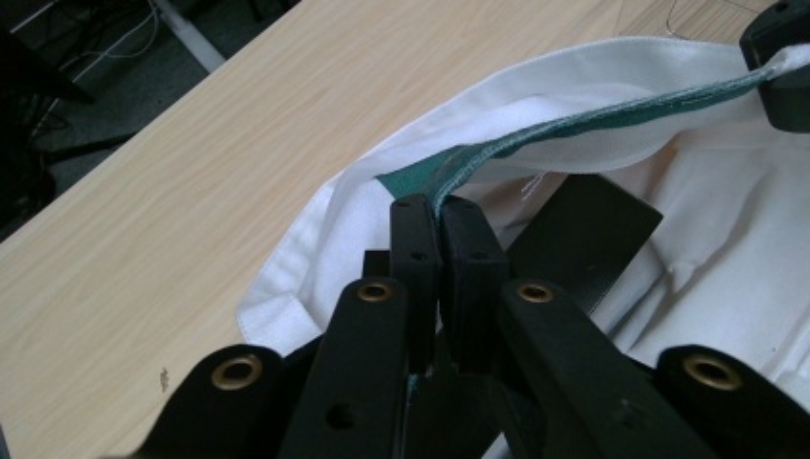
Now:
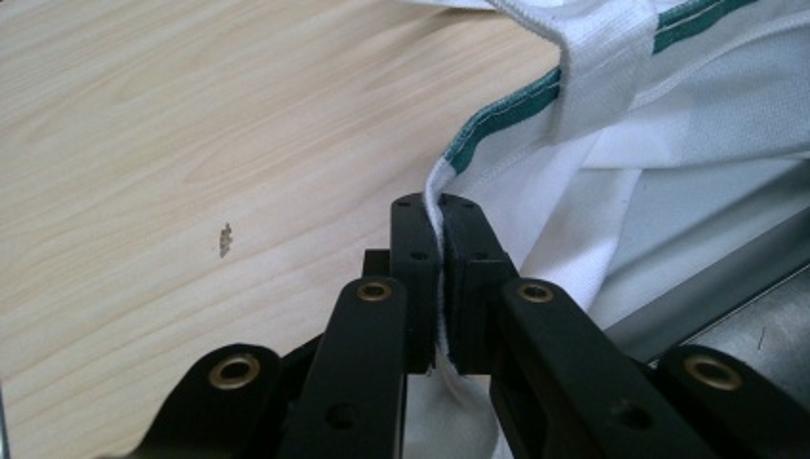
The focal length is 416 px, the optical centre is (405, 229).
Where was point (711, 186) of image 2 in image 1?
hidden
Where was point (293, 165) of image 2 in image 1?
[200, 314]
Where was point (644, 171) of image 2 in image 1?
hidden
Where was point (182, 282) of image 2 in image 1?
[141, 417]
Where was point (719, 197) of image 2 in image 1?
hidden
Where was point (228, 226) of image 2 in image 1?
[164, 369]
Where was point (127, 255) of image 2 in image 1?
[101, 410]
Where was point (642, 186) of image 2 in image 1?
hidden
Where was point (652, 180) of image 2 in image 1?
hidden
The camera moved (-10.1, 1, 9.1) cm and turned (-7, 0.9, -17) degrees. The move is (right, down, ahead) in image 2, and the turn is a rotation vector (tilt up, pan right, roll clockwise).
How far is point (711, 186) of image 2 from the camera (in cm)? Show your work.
Same point in image 1: hidden, so can't triangulate
Depth ≈ 17.8 cm
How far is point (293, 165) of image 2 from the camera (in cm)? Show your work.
Same point in image 1: (200, 314)
Lens distortion: small
Corrected for the turn = (200, 314) rotated by (7, -0.9, 17) degrees = (185, 199)
Shift in x = 185 − 293 = -108 px
Pixels from centre = 185 − 405 = -220 px
Depth = (focal length × move right − pixels from centre × move ahead) ÷ shift = (416 × (-10.1) − (-220) × 9.1) ÷ (-108) = (-4201.6 − (-2002)) ÷ (-108) = -2199.6 ÷ (-108) = 20.4 cm
